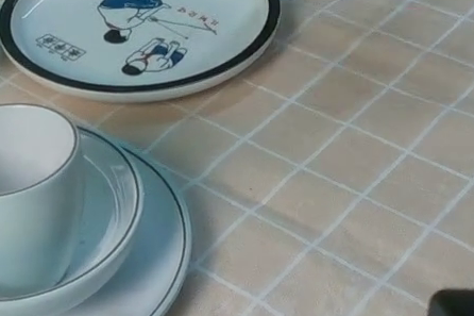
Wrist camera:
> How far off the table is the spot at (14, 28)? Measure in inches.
It's 0.6 in up.
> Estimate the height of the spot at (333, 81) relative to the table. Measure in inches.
Its height is 0.0 in.
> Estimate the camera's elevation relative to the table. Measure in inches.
It's 14.5 in up.
